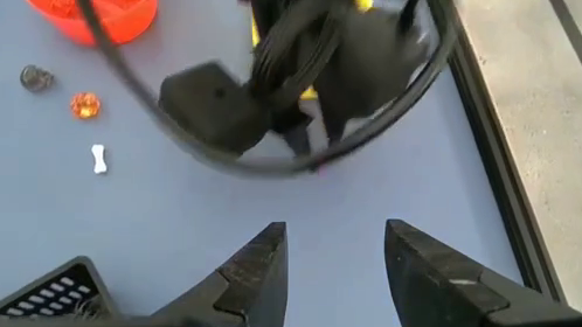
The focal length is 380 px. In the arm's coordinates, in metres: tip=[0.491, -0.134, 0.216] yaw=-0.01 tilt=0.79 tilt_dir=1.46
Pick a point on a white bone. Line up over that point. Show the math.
White bone: at (97, 148)
Going straight down, the gripper lands at: (282, 313)
Error right in the image ≈ -0.163 m
Error up in the image ≈ 0.131 m
Image right, in the arm's axes = (cos(yaw), sin(yaw)) = (cos(-0.01), sin(-0.01)) = (1.000, -0.010)
Image up, in the arm's axes = (-sin(yaw), cos(yaw)) = (0.010, 1.000)
Move = error right · image right + error up · image up = -0.163 · (1.000, -0.010) + 0.131 · (0.010, 1.000) = (-0.162, 0.133) m
Target = tip + move = (0.491, -0.134) + (-0.162, 0.133) = (0.329, -0.001) m
Distance to move = √((-0.162)² + 0.133²) = 0.210 m
Lined up before the move (within 0.02 m)? 0.210 ≥ 0.02, so no
